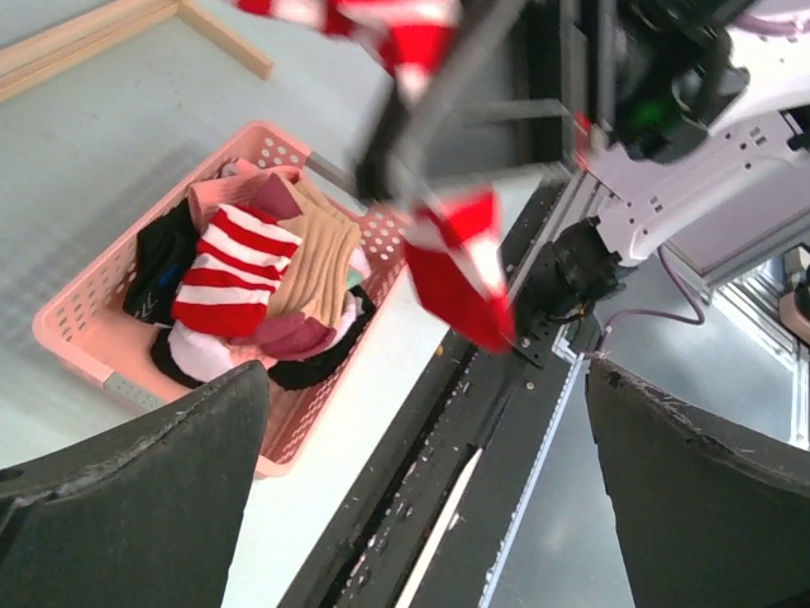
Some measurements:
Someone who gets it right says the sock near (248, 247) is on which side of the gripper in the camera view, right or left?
left

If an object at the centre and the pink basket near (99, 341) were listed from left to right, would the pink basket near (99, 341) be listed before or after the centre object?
before

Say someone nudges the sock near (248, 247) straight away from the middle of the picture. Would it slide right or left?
left

